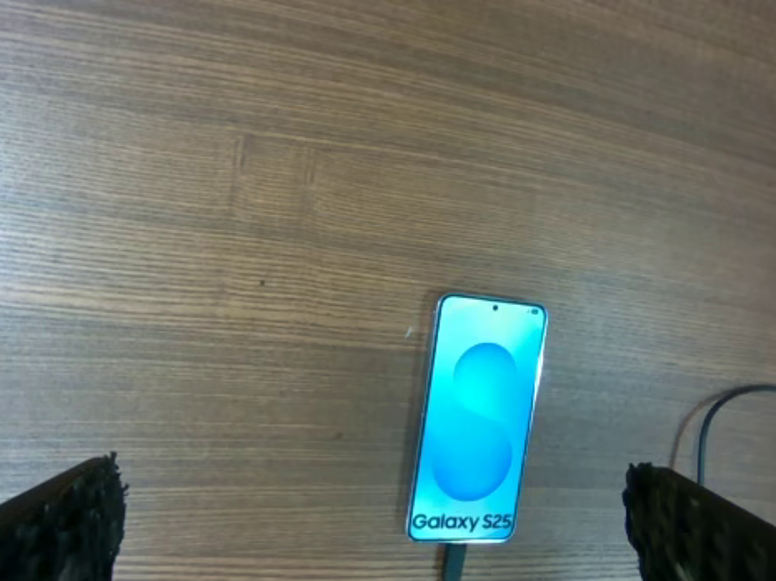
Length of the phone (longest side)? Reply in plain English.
around 145 millimeters
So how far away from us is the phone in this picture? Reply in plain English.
Around 312 millimeters.
